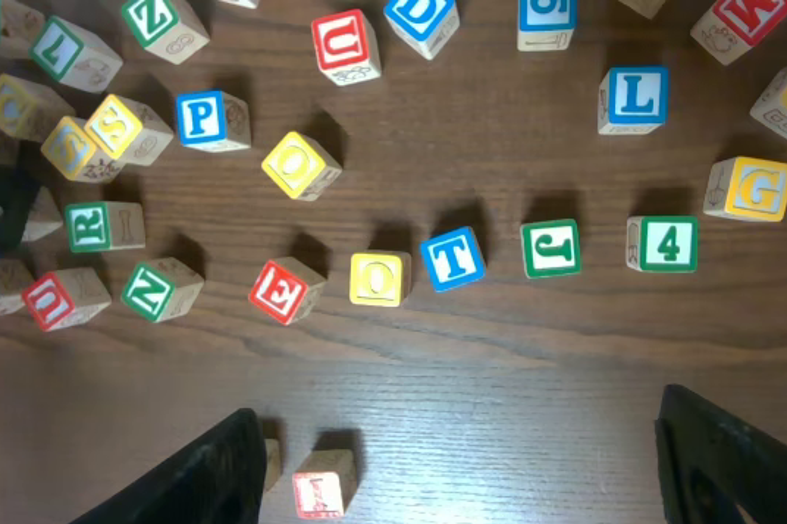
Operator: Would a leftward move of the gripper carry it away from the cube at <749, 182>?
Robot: Yes
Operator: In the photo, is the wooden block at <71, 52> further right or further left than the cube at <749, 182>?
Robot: left
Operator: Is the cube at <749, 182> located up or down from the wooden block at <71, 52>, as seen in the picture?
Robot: down
